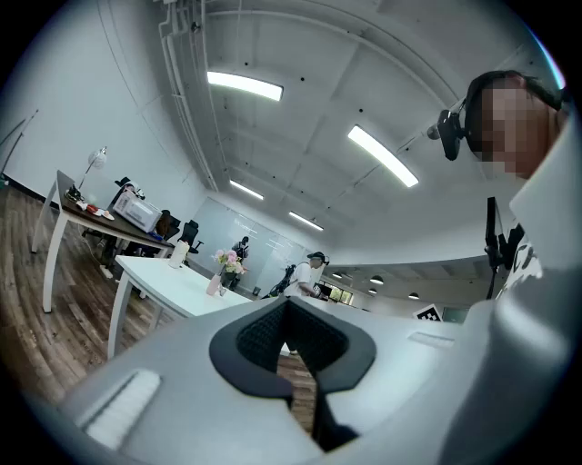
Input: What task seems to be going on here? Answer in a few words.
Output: Testing or operating robotics equipment
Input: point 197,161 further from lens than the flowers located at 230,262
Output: Yes.
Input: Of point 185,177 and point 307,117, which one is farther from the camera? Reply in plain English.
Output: It would be point 185,177.
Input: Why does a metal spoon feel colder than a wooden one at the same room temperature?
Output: Metal conducts heat away from your hand faster than wood does.
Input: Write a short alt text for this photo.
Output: Fisheye view of a bright office workspace with tables, a vase of flowers and people wearing head-mounted gear.
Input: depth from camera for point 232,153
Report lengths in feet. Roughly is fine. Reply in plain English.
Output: The camera is 14 feet from point 232,153.
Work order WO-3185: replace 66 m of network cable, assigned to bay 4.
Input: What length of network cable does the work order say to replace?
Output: The work order says to replace 66 m of network cable.
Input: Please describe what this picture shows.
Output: A wide-angle view from a gripper shows a white room with wood-look flooring, a white table with pink flowers in a vase, a cluttered dark-topped desk, and a person with a blurred face and headgear close by on the right.
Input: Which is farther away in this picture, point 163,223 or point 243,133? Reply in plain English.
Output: Point 243,133 is further.
